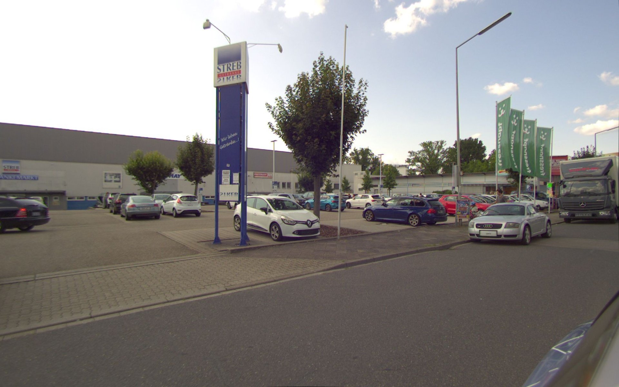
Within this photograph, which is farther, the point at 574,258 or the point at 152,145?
the point at 152,145

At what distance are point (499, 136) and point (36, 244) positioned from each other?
22018 mm

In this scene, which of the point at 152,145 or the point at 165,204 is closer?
the point at 165,204

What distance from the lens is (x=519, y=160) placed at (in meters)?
21.5

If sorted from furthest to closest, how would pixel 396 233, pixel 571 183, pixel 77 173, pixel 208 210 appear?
pixel 77 173
pixel 208 210
pixel 571 183
pixel 396 233

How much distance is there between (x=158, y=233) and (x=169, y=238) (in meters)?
1.39

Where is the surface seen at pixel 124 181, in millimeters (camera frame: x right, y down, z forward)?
(-32209, -1436, 56878)

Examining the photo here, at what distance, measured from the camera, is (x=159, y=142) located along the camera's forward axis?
60496 mm

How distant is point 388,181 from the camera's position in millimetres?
59279

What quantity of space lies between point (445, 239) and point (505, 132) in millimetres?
10703

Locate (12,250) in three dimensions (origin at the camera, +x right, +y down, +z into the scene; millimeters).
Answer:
(-7801, 1561, 8514)

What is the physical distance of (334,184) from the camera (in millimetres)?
79523

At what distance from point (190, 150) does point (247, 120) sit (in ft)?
56.4

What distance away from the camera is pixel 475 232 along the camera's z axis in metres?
10.8

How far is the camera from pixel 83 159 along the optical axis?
53063mm

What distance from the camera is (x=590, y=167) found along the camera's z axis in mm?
17808

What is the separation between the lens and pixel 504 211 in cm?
1243

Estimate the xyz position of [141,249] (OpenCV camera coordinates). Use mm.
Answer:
(-4527, 1584, 8817)

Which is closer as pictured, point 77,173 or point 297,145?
point 297,145

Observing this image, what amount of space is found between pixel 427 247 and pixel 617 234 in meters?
8.08

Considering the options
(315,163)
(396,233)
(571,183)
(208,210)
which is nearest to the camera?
(396,233)

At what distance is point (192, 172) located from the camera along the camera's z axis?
83.0ft

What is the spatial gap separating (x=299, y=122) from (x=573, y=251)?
986cm
